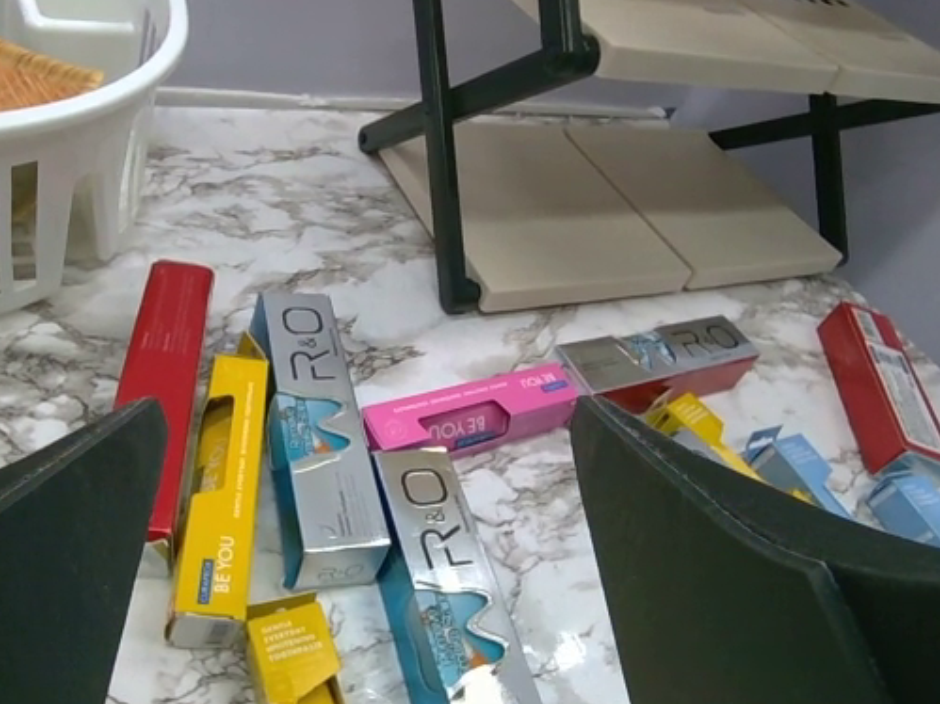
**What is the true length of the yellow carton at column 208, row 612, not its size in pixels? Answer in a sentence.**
The longest measurement of the yellow carton at column 208, row 612 is around 0.161 m.

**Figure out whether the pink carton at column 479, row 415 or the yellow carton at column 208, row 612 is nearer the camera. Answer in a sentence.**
Between the yellow carton at column 208, row 612 and the pink carton at column 479, row 415, the one that comes first in depth is the yellow carton.

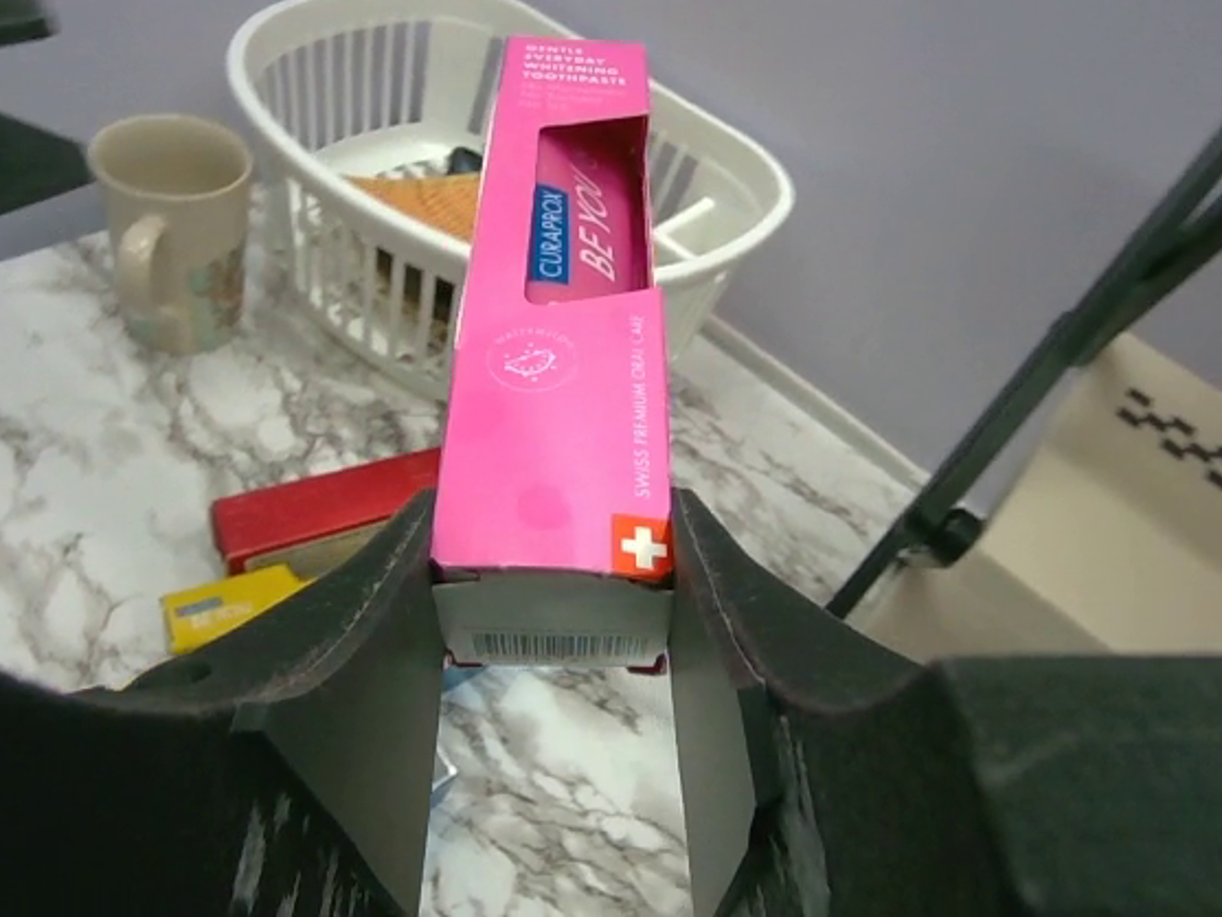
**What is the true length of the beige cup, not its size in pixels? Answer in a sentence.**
The longest measurement of the beige cup is around 0.157 m.

